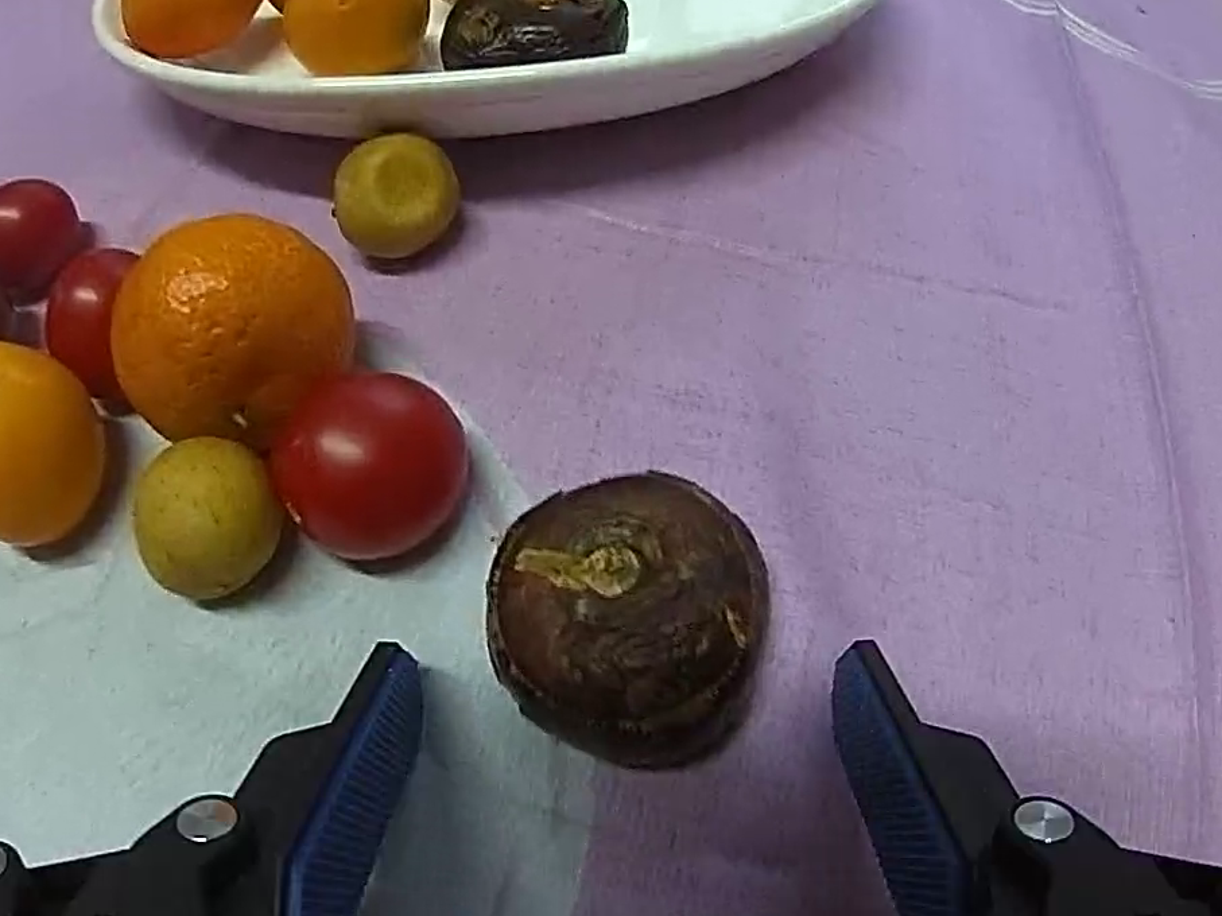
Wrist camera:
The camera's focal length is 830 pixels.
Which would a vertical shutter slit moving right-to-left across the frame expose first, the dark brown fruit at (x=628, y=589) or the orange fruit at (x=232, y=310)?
The dark brown fruit.

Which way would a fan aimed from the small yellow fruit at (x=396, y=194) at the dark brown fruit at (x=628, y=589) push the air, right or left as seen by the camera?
Right.

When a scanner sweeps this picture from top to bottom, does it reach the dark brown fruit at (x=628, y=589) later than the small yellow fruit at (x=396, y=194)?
Yes.

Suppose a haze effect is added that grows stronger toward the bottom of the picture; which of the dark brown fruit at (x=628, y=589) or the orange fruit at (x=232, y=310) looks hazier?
The dark brown fruit.

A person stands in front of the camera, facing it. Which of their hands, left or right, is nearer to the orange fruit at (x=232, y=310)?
Right.

